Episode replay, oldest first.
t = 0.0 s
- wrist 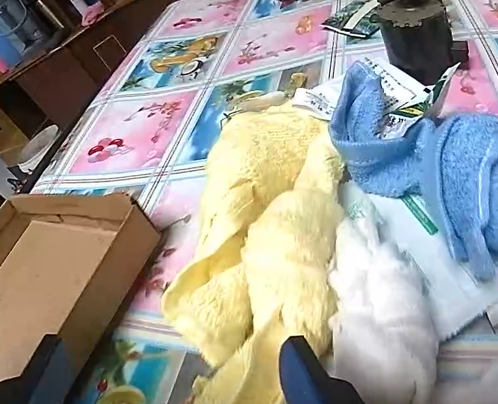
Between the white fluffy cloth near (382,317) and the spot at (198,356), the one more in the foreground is the white fluffy cloth near (382,317).
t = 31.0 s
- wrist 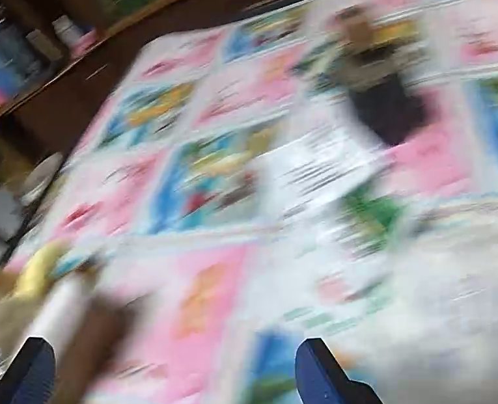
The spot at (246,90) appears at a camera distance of 421 mm.
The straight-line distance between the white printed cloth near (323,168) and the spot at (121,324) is 180 mm.
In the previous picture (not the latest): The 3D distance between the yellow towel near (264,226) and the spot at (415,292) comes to 77 mm.
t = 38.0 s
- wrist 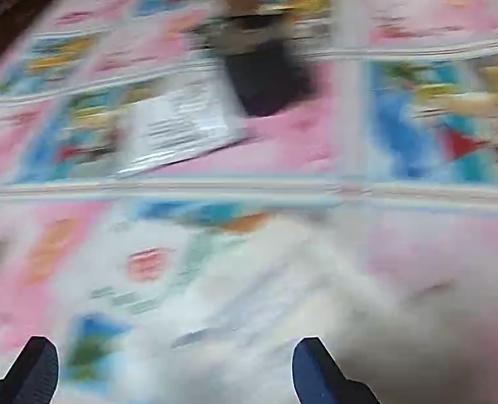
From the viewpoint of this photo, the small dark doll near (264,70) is 241 mm away.
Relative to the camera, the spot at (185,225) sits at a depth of 221 mm.
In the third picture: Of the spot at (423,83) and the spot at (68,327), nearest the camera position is the spot at (68,327).
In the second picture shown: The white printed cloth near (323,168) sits 266 mm from the camera.
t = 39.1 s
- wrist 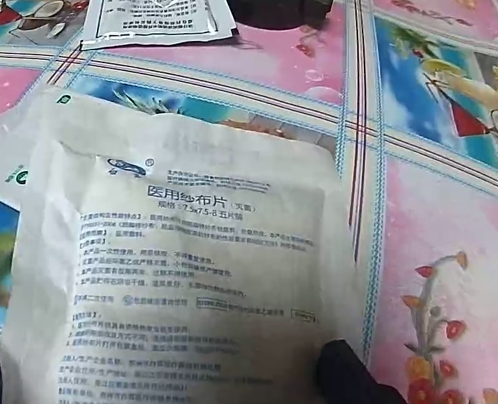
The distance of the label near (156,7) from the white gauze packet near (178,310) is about 166 mm.
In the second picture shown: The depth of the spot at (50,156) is 1934 mm.
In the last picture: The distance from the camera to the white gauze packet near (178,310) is 107 mm.
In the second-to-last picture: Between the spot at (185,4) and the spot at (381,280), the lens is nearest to the spot at (381,280).
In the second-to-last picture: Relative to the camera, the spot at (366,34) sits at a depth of 308 mm.
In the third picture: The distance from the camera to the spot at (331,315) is 175 mm.
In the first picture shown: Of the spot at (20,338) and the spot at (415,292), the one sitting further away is the spot at (20,338).
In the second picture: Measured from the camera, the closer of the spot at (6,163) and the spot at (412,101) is the spot at (412,101).
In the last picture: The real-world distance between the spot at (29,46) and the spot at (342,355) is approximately 210 mm.
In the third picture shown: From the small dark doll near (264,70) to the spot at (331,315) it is 149 mm.
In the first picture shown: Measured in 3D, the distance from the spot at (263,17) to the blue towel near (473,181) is 430 mm.
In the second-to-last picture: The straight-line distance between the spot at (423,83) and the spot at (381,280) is 153 mm.
